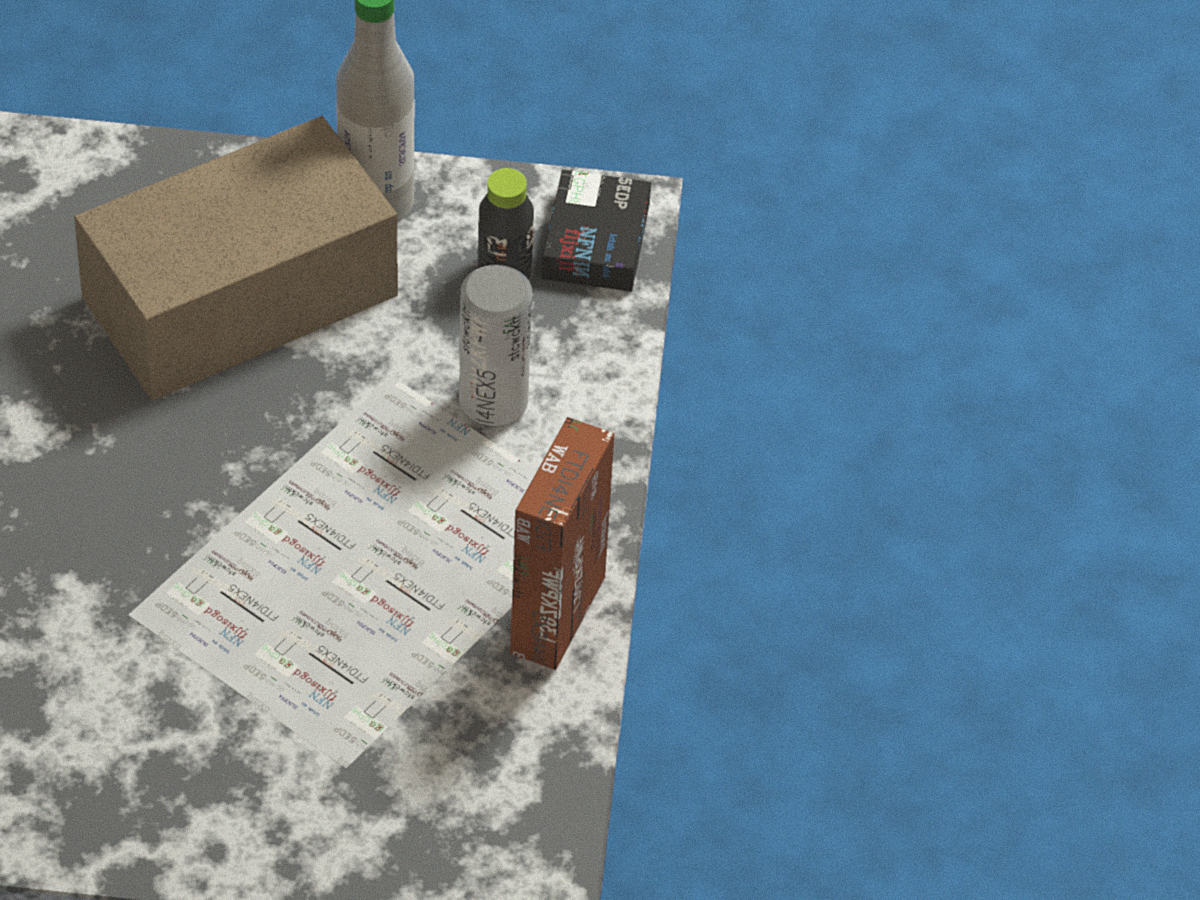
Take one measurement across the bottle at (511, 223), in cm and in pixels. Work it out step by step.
Actual span ≈ 4.2 cm
Opposite edges: (478, 222), (533, 224)
Apparent span = √((533 - 478)² + (224 - 222)²) = 55 px
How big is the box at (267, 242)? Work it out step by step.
Actual span ≈ 24.0 cm
Opposite edges: (95, 316), (381, 194)
Apparent span = √((381 - 95)² + (316 - 194)²) = 311 px
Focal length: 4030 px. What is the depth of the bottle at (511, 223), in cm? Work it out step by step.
Depth = focal length · actual span / apparent span = 4030 · 4.2 / 55 = 307.7 cm
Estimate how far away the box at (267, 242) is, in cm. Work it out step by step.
Depth = focal length · actual span / apparent span = 4030 · 24.0 / 311 = 311.0 cm
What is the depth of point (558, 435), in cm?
284.8
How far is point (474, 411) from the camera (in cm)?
306.0
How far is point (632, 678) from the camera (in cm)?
399.1
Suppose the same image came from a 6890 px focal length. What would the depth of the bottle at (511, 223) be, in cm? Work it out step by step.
Depth = focal length · actual span / apparent span = 6890 · 4.2 / 55 = 526.1 cm
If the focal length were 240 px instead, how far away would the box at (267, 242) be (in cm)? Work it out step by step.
Depth = focal length · actual span / apparent span = 240 · 24.0 / 311 = 18.5 cm
